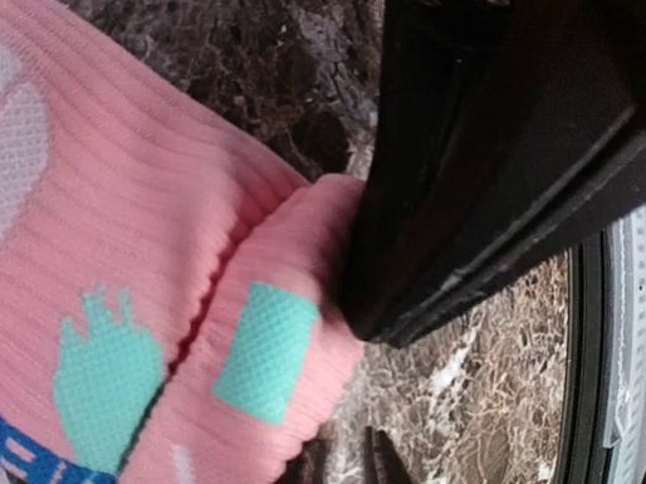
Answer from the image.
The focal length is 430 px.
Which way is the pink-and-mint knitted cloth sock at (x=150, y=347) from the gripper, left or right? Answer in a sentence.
In the photo, the pink-and-mint knitted cloth sock at (x=150, y=347) is found to the left of the gripper.
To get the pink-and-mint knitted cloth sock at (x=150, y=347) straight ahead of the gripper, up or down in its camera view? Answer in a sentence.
In the wrist camera image, pointing straight at the pink-and-mint knitted cloth sock at (x=150, y=347) requires the gripper to move up.
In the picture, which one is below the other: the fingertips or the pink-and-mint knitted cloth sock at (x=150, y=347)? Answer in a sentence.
The fingertips appear below the pink-and-mint knitted cloth sock at (x=150, y=347) in the picture.
